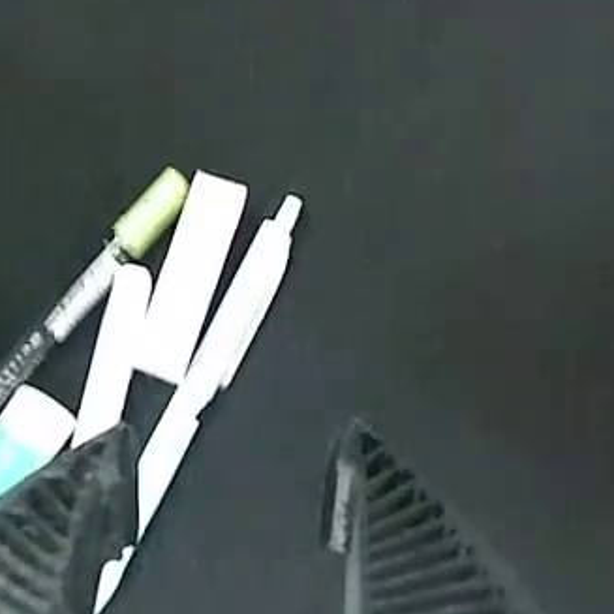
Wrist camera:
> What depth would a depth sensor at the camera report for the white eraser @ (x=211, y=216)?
approximately 258 mm
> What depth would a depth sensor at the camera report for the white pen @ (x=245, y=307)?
approximately 260 mm
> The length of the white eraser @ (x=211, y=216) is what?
approximately 63 mm
